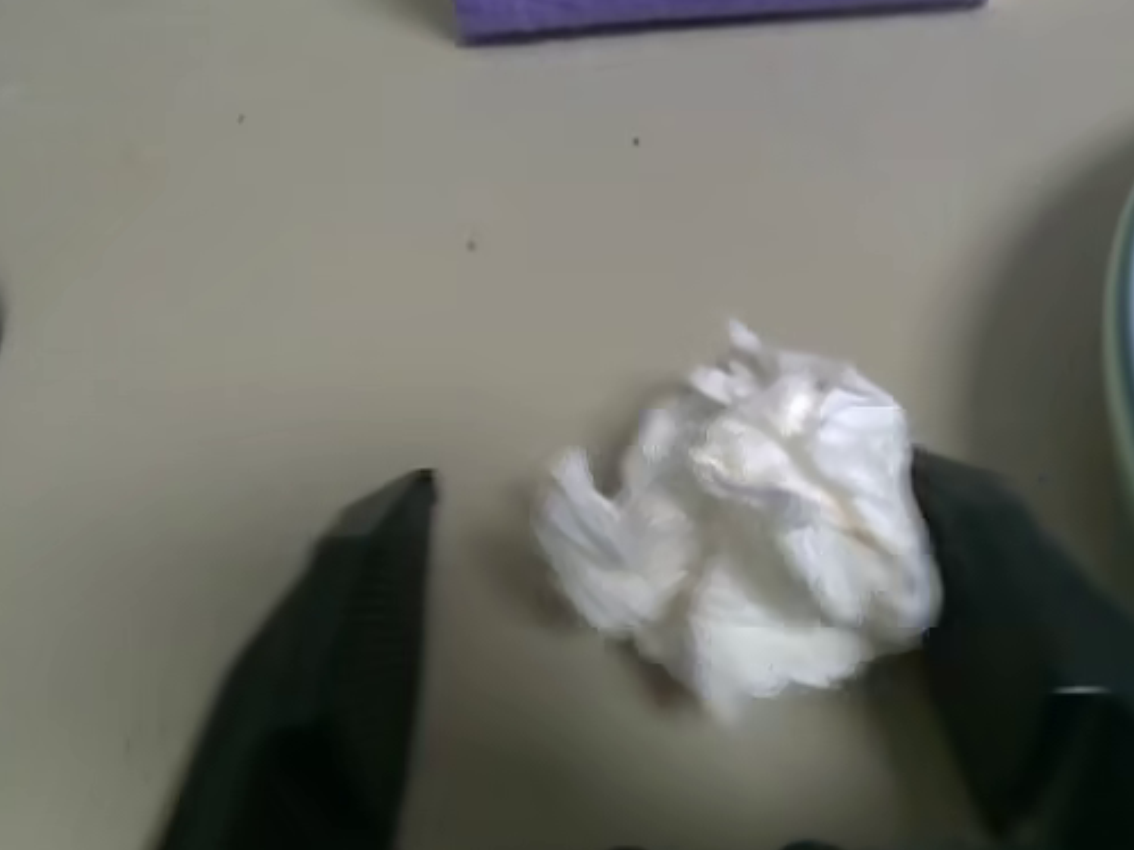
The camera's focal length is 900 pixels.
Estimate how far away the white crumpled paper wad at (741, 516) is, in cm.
10.7
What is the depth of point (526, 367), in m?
0.15
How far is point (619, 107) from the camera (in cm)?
18.5
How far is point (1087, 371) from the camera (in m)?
0.14
